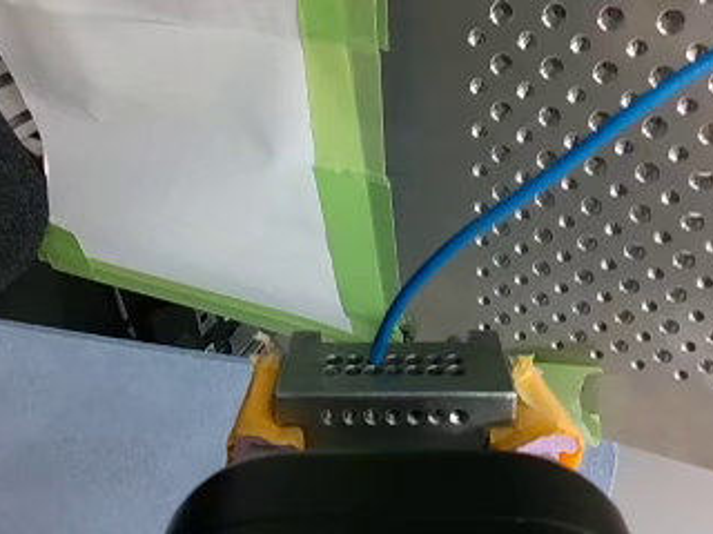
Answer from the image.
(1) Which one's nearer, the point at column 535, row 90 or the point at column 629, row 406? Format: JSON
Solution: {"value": "point at column 535, row 90"}
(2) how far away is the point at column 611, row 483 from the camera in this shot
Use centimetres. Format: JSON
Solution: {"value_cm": 41.9}
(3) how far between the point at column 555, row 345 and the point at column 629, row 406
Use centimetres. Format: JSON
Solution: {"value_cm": 5.1}
